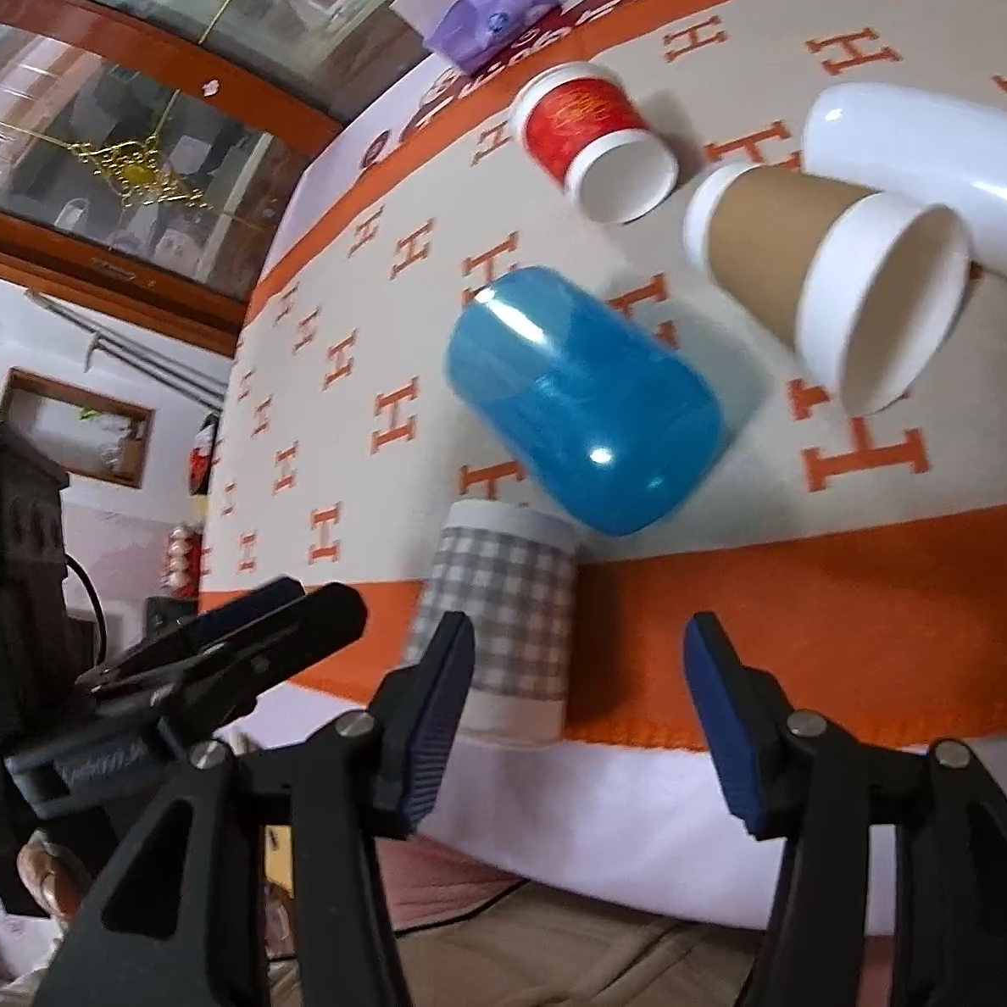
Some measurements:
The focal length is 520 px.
* **depth of the white cup @ x=880, y=136 (cm):** 12.3
* **distance from camera to the red cup @ x=574, y=117 (cm):** 20.0
* **the blue cup @ x=607, y=415 width across (cm):** 6.3
